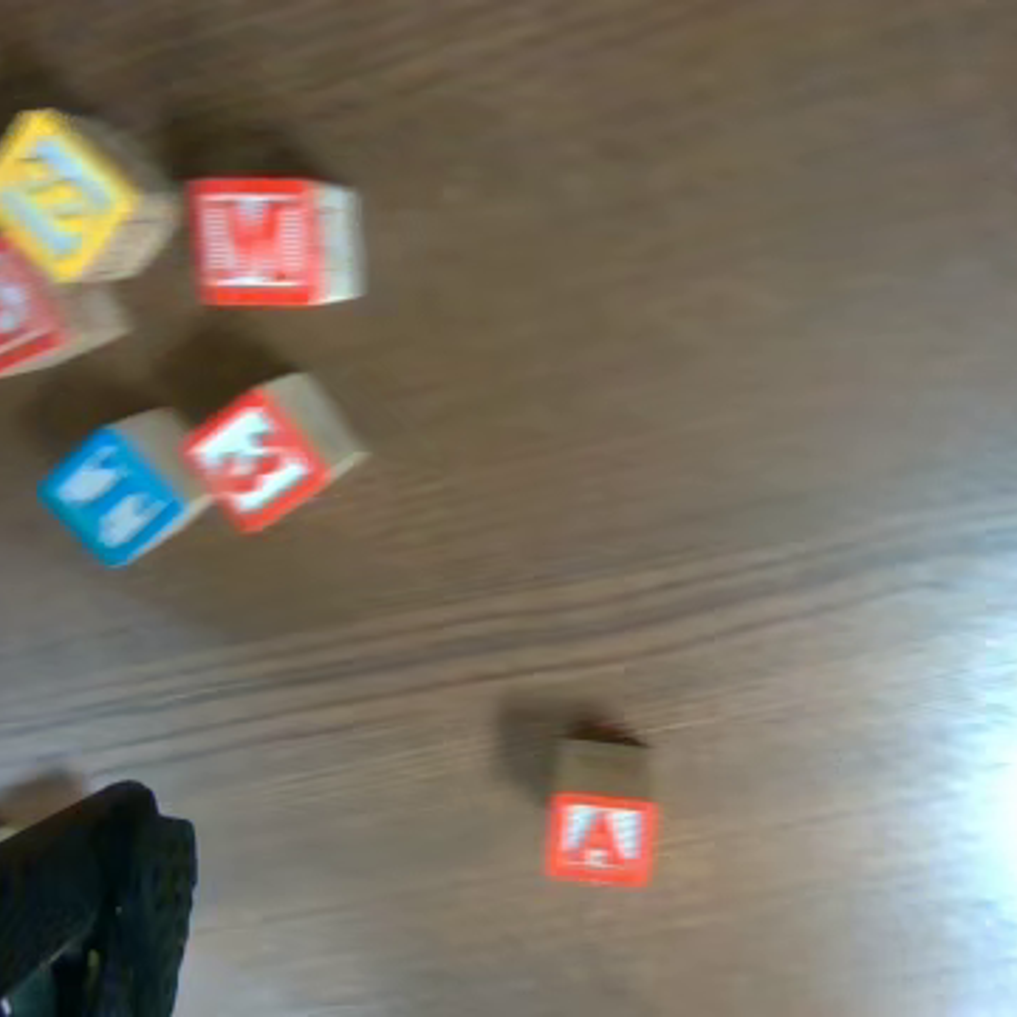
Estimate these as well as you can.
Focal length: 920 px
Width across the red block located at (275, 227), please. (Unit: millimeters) around 30 millimeters
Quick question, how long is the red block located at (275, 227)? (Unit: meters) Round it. around 0.04 meters
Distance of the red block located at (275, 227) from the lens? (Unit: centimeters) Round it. around 23 centimeters
